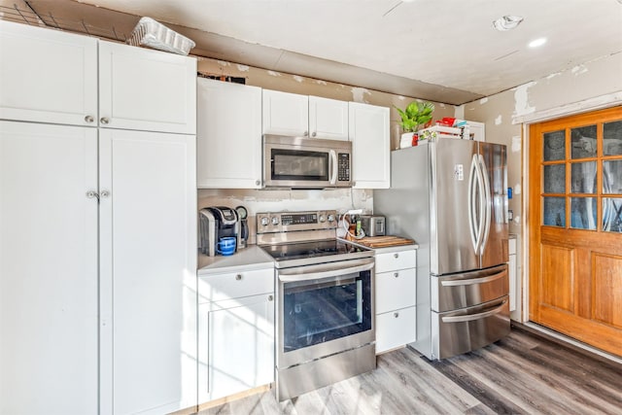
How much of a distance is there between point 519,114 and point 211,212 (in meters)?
3.12

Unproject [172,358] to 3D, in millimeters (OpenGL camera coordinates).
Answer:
(-807, -878, -1663)

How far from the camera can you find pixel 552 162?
2.76 metres

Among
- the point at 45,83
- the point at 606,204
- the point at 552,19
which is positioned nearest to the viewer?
the point at 45,83

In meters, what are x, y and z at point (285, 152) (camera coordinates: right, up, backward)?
(-0.20, 0.43, -2.19)

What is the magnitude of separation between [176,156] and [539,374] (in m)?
2.97

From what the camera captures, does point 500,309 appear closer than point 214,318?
No

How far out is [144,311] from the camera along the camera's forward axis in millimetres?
1595

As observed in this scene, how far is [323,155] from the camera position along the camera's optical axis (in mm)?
2326

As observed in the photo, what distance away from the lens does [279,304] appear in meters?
1.86

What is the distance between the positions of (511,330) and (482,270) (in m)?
0.96

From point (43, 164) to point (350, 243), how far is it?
2.06 meters

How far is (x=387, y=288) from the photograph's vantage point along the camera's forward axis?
2316mm

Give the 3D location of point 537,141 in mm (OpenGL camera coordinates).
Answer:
(2282, 665, -2869)

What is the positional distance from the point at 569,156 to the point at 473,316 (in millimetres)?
1733

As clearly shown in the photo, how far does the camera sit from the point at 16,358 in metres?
1.38

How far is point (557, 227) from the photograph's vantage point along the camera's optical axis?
2742mm

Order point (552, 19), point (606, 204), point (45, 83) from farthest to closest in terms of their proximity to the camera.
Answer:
point (606, 204) > point (552, 19) > point (45, 83)

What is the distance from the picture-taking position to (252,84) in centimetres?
249

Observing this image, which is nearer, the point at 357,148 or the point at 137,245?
the point at 137,245

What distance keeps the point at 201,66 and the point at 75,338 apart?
2.04m

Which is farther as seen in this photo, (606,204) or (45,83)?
(606,204)

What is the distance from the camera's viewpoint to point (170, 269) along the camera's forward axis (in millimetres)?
1649
